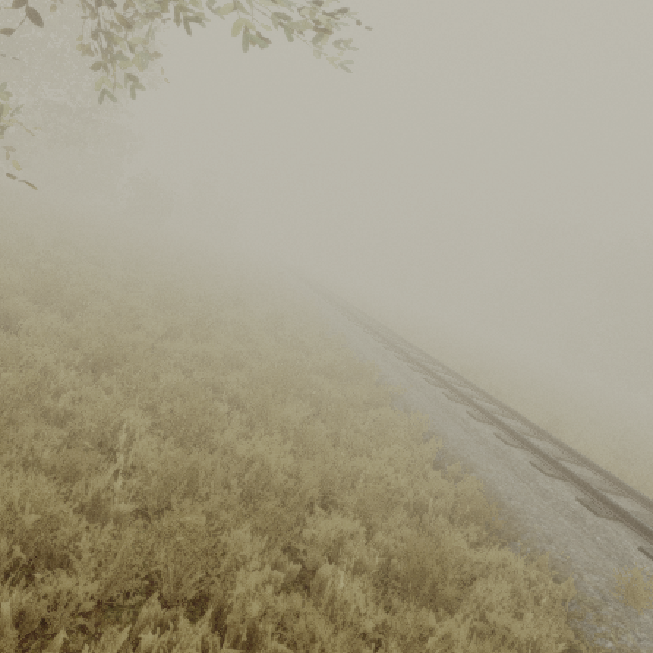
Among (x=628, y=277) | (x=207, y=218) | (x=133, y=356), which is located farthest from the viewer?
(x=207, y=218)

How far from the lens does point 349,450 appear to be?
734 cm

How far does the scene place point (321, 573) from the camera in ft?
15.1

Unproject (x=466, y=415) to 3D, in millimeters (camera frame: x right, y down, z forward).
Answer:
(3326, 2025, 11078)

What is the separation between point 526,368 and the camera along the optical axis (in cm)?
3484

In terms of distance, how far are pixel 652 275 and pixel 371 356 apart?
3436 cm

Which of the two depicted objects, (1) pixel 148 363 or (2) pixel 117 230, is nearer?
(1) pixel 148 363

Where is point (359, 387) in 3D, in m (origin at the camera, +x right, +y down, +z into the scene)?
(0.75, 1.25, 10.20)

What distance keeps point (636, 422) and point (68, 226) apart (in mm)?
28838

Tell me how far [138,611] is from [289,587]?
1221mm

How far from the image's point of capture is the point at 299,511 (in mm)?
5380

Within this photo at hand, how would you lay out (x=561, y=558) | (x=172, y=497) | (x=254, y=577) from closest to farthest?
(x=254, y=577)
(x=172, y=497)
(x=561, y=558)

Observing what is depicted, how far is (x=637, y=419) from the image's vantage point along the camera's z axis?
27090mm

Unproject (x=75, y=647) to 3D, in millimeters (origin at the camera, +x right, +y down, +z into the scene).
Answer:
(-1608, 2055, 3404)

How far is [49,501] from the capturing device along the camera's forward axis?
12.9 ft

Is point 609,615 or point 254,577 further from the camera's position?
point 609,615

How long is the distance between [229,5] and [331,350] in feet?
31.6

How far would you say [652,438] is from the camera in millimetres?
19470

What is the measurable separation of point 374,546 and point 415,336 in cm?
2286

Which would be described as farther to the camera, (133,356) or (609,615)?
(133,356)

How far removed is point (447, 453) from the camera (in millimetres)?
8802

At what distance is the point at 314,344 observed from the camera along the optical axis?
14157 mm

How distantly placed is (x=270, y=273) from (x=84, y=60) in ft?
58.5
